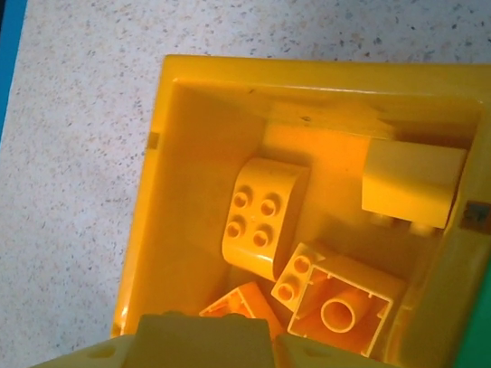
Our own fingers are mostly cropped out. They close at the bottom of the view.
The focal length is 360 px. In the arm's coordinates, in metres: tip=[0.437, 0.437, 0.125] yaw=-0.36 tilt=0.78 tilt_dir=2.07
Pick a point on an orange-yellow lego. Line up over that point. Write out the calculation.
Orange-yellow lego: at (201, 366)
Going straight down, the gripper lands at: (208, 352)
Gap right in the picture ≈ 0.009 m
Gap up in the picture ≈ 0.002 m
Picture right, in the arm's axes = (cos(yaw), sin(yaw)) = (cos(-0.36), sin(-0.36)) = (0.936, -0.352)
Picture up, in the arm's axes = (-sin(yaw), cos(yaw)) = (0.352, 0.936)
Move = gap right × picture right + gap up × picture up = 0.009 × (0.936, -0.352) + 0.002 × (0.352, 0.936) = (0.009, -0.001) m
Target = tip + move = (0.437, 0.437) + (0.009, -0.001) = (0.446, 0.436) m
Length of the move = √(0.009² + (-0.001)²) = 0.009 m
Lined up before the move (within 0.02 m)? 0.009 < 0.02, so yes
